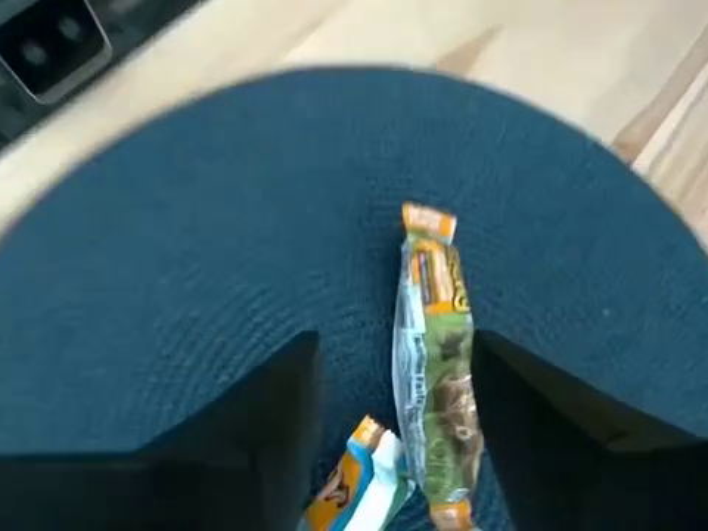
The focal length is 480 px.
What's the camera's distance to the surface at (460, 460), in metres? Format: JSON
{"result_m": 0.180}
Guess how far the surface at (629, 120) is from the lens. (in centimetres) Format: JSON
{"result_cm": 26.5}
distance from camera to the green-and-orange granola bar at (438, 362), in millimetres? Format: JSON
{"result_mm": 191}
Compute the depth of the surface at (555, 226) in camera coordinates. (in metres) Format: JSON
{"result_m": 0.239}
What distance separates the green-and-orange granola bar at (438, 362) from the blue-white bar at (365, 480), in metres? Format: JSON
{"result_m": 0.053}
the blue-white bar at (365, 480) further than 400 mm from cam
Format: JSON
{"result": false}
